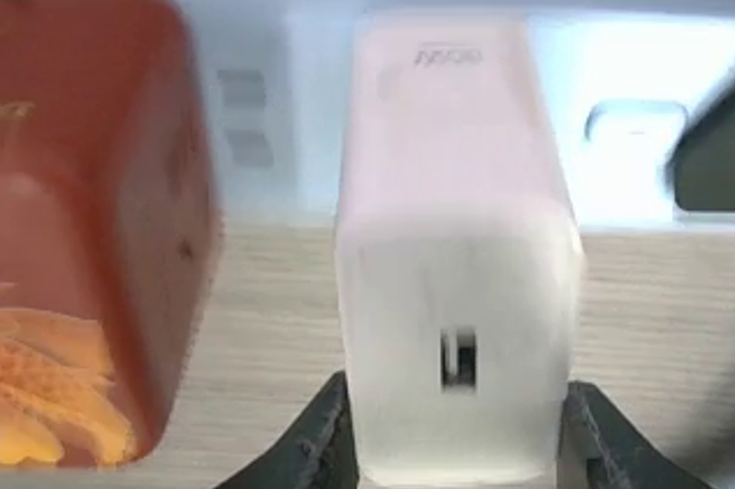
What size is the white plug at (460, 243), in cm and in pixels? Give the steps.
True size ≈ 7.5 cm
Endpoints: (460, 17), (460, 483)
Size in the image = 483 - 17 = 466 px
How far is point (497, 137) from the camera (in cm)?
12.3
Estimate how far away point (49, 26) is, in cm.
13.1
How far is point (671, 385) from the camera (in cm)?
24.3
